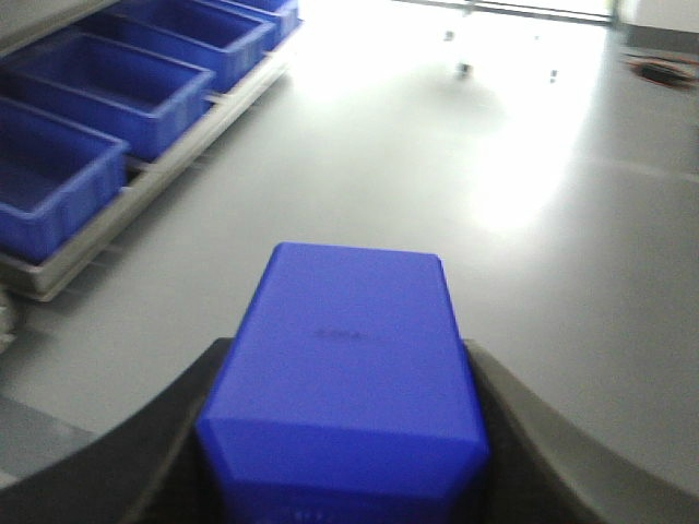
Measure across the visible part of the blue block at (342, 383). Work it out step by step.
Actual span ≈ 4.6 cm
Edge pixels: (215, 383), (472, 383)
Span in the image = 472 − 215 = 257 px
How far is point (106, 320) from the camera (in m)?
1.445
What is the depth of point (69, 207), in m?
1.307
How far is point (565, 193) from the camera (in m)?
1.879
